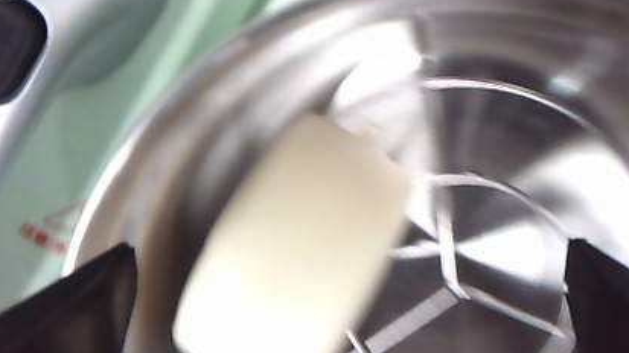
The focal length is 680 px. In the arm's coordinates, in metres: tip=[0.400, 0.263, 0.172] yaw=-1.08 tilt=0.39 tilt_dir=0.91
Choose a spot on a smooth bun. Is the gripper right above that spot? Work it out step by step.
Smooth bun: pixel (288, 262)
Going straight down, the gripper lands at: (364, 250)
Error right in the image ≈ -0.015 m
Error up in the image ≈ -0.002 m
Image right, in the arm's axes = (cos(yaw), sin(yaw)) = (cos(-1.08), sin(-1.08)) = (0.471, -0.882)
Image up, in the arm's axes = (-sin(yaw), cos(yaw)) = (0.882, 0.471)
Move = error right × image right + error up × image up = -0.015 × (0.471, -0.882) + (-0.002) × (0.882, 0.471) = (-0.009, 0.012) m
New position = tip + move = (0.400, 0.263) + (-0.009, 0.012) = (0.391, 0.275) m
Length of the move = √((-0.009)² + 0.012²) = 0.015 m
Lined up (within 0.02 m)? 0.015 < 0.02, so yes
